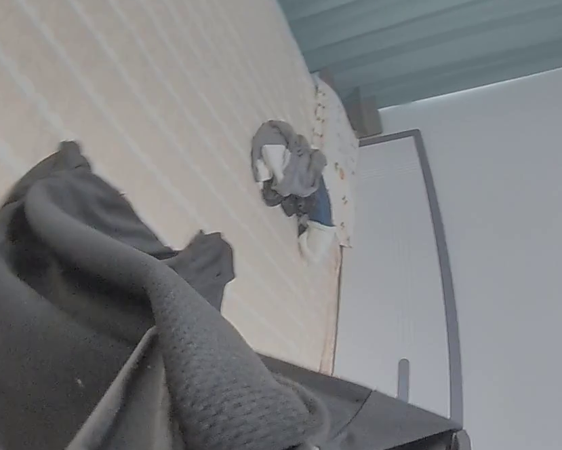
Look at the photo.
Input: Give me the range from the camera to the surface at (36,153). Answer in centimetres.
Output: 31.0cm
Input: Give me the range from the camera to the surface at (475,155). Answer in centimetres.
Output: 164.2cm
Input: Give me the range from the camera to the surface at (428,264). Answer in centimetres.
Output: 139.7cm
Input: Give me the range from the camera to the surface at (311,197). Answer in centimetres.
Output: 102.4cm
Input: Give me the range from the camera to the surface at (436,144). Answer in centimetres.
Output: 178.0cm
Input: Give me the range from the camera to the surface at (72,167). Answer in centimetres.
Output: 34.4cm
